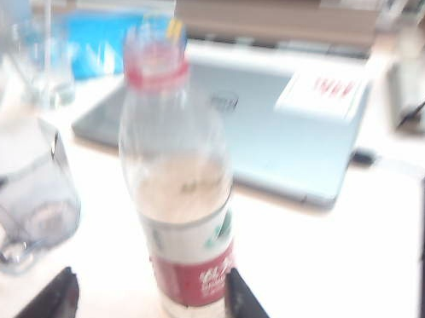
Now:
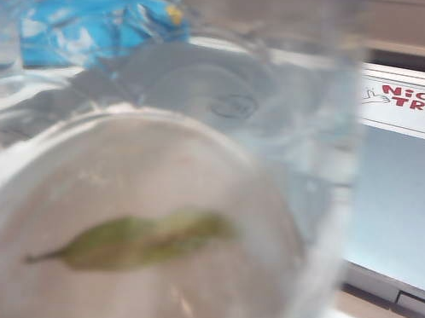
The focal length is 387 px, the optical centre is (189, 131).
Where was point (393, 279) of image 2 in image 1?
[301, 189]
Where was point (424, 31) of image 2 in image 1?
[354, 24]
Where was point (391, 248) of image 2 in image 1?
[302, 175]
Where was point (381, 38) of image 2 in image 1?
[325, 31]
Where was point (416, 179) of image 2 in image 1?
[322, 138]
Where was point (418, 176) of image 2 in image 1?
[324, 137]
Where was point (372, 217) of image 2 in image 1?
[295, 161]
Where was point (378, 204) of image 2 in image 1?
[299, 154]
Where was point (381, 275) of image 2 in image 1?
[295, 188]
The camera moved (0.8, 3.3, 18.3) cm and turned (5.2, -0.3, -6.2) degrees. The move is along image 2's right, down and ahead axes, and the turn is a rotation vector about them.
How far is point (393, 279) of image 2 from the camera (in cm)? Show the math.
Same point in image 1: (301, 189)
Lens distortion: small
Without the rotation = (301, 189) rotated by (-5.2, 0.3, 6.2) degrees = (296, 238)
Disparity in x = 296 - 393 = -97 px
Pixels from centre = 296 - 189 = 107 px
Depth = (focal length × move right - pixels from centre × move ahead) / disparity = (387 × 0.8 - 107 × 18.3) / (-97) = (309.6 - 1958.1) / (-97) = -1648.5 / (-97) = 17.0 cm
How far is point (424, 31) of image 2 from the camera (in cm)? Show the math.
Same point in image 1: (354, 24)
Lens distortion: small
Without the rotation = (354, 24) rotated by (-5.2, 0.3, 6.2) degrees = (362, 79)
Disparity in x = 362 - 424 = -62 px
Pixels from centre = 362 - 189 = 173 px
Depth = (focal length × move right - pixels from centre × move ahead) / disparity = (387 × 0.8 - 173 × 18.3) / (-62) = (309.6 - 3165.9) / (-62) = -2856.3 / (-62) = 46.1 cm
